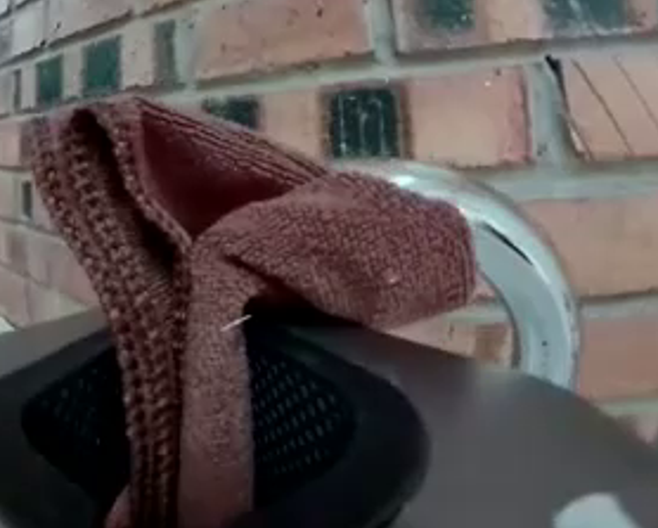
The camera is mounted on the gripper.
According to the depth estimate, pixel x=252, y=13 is 0.169 metres from the camera.
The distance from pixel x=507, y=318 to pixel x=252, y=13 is 0.216 metres.
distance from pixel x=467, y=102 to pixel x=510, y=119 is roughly 0.022 metres
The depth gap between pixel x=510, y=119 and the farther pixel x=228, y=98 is 0.026 metres.
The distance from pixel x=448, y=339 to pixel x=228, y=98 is 0.185 metres.
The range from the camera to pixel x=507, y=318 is 0.194 metres.
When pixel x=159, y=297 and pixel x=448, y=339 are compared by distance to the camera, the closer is pixel x=159, y=297.
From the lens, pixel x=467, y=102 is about 0.165 metres away.
